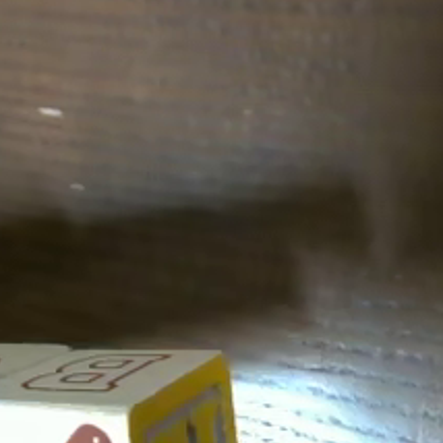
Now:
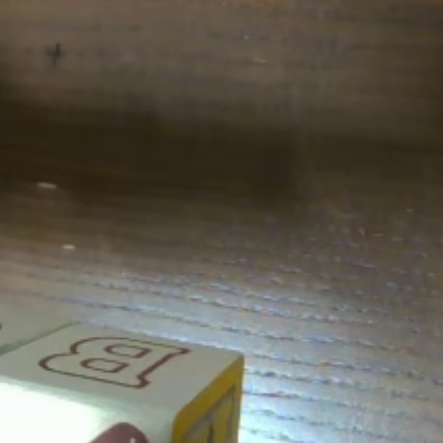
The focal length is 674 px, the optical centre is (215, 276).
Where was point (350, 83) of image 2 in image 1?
out of view
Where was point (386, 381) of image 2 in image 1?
out of view
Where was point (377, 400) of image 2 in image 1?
out of view
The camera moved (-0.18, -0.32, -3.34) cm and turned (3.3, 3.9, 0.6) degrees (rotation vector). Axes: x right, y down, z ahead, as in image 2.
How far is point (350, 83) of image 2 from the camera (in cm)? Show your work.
In image 1: out of view, so can't triangulate
Depth by eye ≈ 16.2 cm
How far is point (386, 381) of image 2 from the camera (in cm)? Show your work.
In image 1: out of view, so can't triangulate
Depth by eye ≈ 16.7 cm
